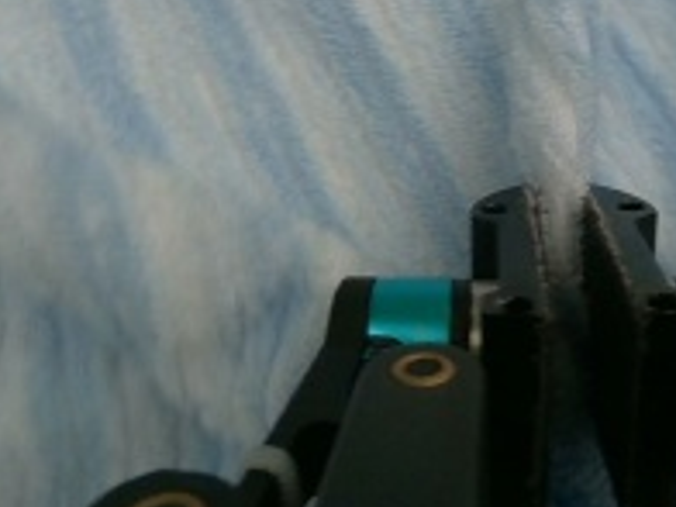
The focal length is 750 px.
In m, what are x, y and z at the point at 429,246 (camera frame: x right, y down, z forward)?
(0.013, -0.001, 0.101)

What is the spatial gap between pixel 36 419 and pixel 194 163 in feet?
0.123

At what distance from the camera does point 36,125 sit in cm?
11.4

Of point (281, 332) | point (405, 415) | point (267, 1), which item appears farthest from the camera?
point (267, 1)

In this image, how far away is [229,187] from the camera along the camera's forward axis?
0.107 m

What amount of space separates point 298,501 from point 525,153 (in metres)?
0.057

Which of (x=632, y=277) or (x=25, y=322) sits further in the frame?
(x=25, y=322)

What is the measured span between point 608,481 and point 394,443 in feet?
0.133

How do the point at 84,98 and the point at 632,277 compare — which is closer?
the point at 632,277

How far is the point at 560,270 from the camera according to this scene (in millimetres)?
94

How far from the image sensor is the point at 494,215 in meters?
0.090

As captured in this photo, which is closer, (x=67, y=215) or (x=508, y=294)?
(x=508, y=294)

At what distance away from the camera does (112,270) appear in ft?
0.340

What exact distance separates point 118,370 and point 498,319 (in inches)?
1.97

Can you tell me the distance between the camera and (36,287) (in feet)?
0.342

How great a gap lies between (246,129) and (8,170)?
0.032 m

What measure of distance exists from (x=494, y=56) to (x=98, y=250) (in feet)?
0.201

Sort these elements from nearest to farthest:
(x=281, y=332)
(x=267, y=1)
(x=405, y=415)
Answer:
(x=405, y=415) → (x=281, y=332) → (x=267, y=1)

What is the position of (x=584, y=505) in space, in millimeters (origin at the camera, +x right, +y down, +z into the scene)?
(29, 30, 87)

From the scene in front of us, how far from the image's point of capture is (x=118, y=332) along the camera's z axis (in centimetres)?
10.1

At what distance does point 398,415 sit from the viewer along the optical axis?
0.063 m

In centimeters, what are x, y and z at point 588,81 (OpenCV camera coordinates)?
(3.6, -2.5, 10.3)

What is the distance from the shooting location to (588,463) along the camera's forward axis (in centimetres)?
8.8
